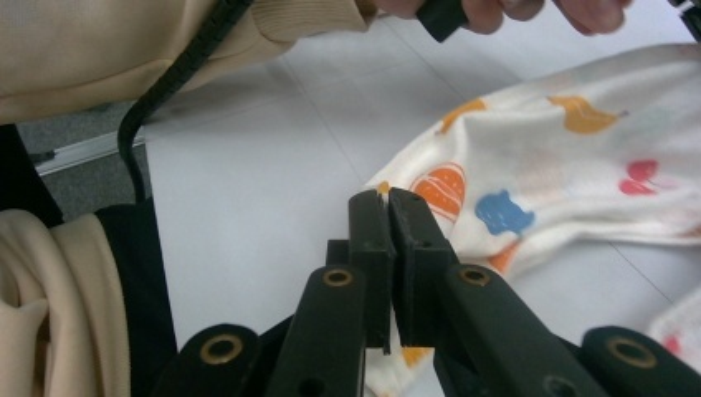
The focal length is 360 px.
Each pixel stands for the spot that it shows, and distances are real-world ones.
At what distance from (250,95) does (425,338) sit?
214mm

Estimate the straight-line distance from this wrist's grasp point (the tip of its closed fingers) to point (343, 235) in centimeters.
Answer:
7.1

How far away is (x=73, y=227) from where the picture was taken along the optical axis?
0.976 feet

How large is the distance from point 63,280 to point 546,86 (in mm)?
321

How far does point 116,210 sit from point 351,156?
23.4 centimetres

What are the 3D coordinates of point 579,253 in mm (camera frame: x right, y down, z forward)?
(111, 27, 172)

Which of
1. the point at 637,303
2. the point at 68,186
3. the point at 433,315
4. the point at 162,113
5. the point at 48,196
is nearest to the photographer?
the point at 433,315

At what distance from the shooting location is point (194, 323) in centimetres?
15.7

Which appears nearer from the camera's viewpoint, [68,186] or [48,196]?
[48,196]

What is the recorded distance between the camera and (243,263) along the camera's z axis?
0.17 meters

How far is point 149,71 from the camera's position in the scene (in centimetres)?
21.2

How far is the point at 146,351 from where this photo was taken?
0.808 ft

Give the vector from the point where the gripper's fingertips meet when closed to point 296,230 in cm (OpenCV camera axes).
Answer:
(-3.6, 1.0, 7.1)

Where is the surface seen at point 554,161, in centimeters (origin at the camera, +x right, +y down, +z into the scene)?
(10.8, -1.9, 18.9)

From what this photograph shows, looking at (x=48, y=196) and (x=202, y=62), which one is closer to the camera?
(x=202, y=62)

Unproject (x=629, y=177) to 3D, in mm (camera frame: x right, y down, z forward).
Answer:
(147, -11, 188)

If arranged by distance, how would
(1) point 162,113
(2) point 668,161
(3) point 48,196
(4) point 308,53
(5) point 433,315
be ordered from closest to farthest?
(5) point 433,315 → (2) point 668,161 → (1) point 162,113 → (4) point 308,53 → (3) point 48,196

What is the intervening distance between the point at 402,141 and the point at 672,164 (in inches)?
5.55

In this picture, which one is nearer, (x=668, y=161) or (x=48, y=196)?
(x=668, y=161)

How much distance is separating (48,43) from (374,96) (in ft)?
0.60

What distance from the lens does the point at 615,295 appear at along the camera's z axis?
160 mm

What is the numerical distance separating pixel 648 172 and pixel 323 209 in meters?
0.17

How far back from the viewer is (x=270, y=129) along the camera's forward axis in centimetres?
22.7

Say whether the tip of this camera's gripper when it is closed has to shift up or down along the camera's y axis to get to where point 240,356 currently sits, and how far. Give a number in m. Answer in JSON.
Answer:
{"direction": "down", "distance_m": 0.017}

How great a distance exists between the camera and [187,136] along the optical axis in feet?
0.73

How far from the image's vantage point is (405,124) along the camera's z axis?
0.23m

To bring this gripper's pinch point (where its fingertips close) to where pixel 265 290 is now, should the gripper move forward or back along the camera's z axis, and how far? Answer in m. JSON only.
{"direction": "forward", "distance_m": 0.053}
